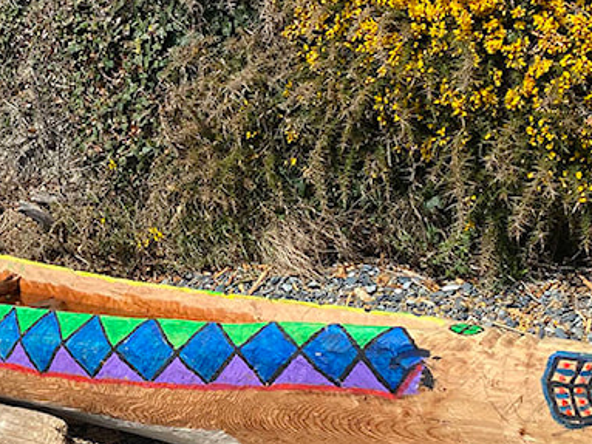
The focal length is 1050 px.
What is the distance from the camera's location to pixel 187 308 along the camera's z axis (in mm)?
4335

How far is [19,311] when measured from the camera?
13.2 ft

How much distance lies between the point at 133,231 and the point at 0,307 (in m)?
1.78

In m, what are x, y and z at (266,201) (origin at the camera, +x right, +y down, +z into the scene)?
(-0.16, -0.10, 5.53)

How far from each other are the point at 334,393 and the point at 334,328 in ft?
0.69

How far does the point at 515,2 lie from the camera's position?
16.1ft

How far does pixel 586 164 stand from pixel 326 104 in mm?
1249

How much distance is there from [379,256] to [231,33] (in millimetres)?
1554

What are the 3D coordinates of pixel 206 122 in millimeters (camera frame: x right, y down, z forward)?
(-485, -530, 5668)

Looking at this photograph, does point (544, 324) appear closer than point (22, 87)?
Yes

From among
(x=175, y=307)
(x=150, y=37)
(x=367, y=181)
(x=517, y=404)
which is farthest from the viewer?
(x=150, y=37)

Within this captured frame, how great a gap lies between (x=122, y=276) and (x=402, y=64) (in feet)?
6.29

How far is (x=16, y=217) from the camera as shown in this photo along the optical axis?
20.0 ft

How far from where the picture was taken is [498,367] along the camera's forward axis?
317 cm

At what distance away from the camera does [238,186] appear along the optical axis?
5547 millimetres

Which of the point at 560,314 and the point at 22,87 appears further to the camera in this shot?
the point at 22,87

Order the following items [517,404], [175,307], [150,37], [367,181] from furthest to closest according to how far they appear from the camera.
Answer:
[150,37] → [367,181] → [175,307] → [517,404]

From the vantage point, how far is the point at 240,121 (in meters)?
5.51

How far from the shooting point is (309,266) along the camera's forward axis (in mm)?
5331

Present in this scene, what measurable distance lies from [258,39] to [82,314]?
231cm

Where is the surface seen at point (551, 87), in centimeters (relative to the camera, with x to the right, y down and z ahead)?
(110, -58, 477)

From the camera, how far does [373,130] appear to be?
5.25 meters

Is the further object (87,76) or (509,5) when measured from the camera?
(87,76)
